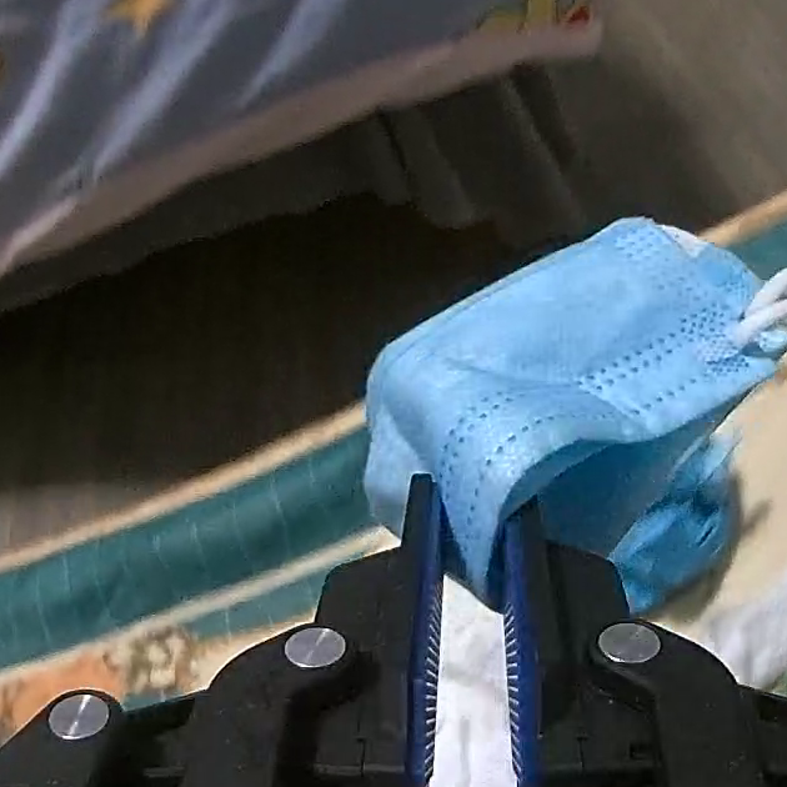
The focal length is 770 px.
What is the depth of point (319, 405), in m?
0.655
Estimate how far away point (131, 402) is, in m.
0.693
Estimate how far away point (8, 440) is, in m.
0.687
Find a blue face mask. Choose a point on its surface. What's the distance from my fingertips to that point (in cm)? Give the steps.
Where the fingertips would meet: at (474, 509), depth ≈ 13.1 cm
Blue face mask: at (569, 381), depth ≈ 12.4 cm
Ahead = object depth - fingertip depth = 12.4 - 13.1 = -0.7 cm
Right of the fingertips ≈ 1.5 cm
Down from the fingertips ≈ -2.3 cm
Total distance = √(ahead² + right² + down²) = √((-0.7)² + 1.5² + (-2.3)²) = 2.8 cm
